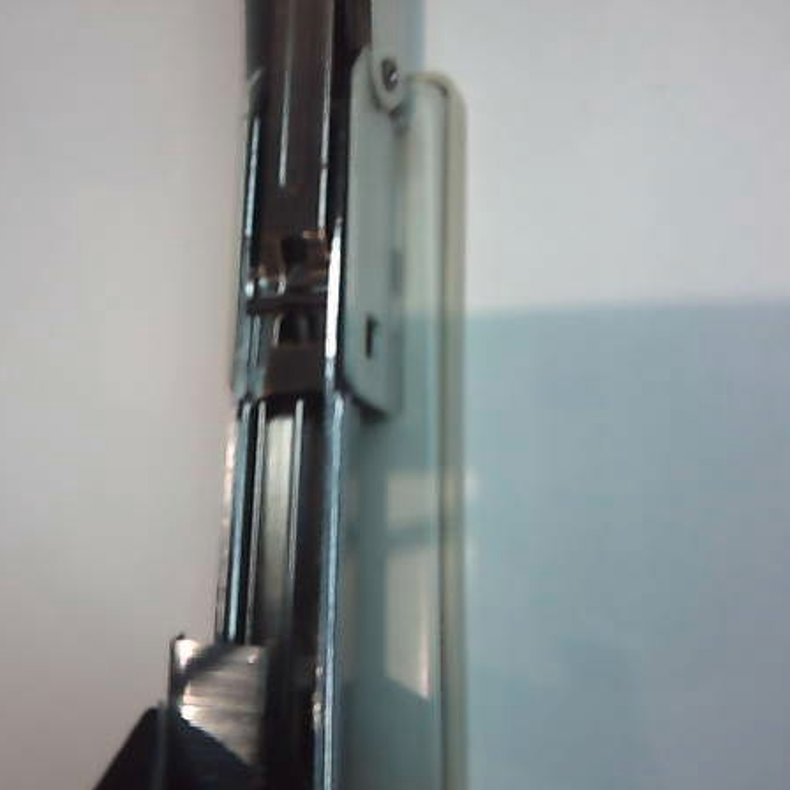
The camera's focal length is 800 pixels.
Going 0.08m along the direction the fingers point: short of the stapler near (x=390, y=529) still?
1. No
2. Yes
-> 1. No
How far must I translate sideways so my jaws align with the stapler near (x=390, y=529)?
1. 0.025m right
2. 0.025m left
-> 1. 0.025m right
